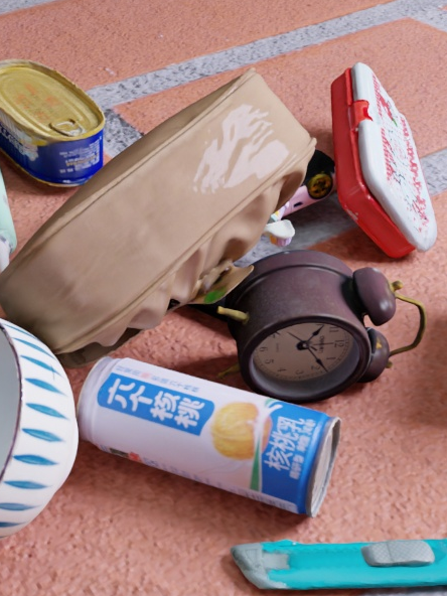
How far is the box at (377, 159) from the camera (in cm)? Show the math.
Edge pixels: (348, 68), (401, 257)
Actual span ≈ 15.2 cm
Apparent span = sqrt((401 - 348)^2 + (257 - 68)^2) = 196 px
Focal length ≈ 920 px
Distance from the camera = focal length * actual span / apparent span = 920 * 15.2 / 196 = 71.3 cm
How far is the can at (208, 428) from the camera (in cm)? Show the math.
Edge pixels: (78, 394), (332, 471)
Actual span ≈ 14.2 cm
Apparent span = sqrt((332 - 78)^2 + (471 - 394)^2) = 265 px
Distance from the camera = focal length * actual span / apparent span = 920 * 14.2 / 265 = 49.3 cm
